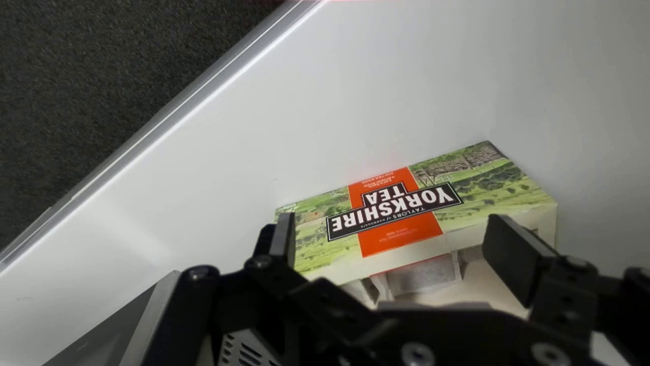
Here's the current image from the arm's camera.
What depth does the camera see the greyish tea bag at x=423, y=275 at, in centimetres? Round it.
40
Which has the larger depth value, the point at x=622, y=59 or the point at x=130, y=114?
point at x=130, y=114
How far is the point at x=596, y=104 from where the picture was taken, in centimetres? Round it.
38
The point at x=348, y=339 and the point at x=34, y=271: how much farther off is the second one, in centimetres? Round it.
36
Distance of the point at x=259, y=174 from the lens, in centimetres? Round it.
39
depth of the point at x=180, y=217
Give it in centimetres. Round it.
42
